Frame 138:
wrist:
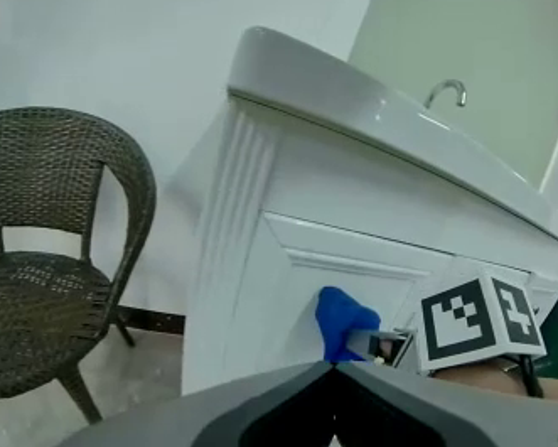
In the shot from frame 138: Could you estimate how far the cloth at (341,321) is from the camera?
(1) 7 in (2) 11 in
2
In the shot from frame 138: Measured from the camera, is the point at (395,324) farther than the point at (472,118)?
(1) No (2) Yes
1
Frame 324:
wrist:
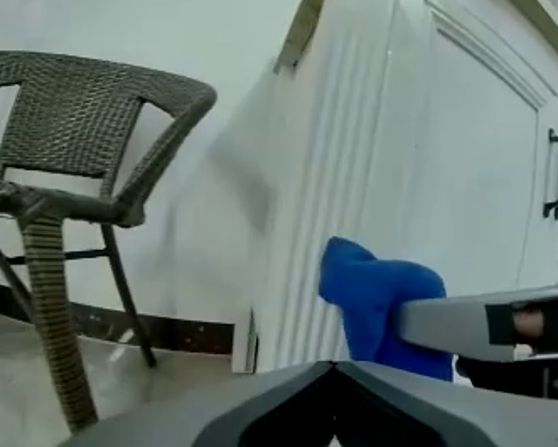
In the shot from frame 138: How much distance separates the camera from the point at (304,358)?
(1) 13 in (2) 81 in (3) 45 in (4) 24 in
1
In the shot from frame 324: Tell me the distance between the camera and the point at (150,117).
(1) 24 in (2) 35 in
1
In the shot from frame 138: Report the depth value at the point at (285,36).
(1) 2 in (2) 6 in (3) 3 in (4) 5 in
2
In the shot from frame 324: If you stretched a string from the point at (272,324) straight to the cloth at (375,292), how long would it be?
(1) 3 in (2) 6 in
1
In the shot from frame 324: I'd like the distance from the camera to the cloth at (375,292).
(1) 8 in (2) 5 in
2
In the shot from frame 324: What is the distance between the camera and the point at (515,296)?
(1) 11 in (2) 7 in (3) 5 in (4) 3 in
4
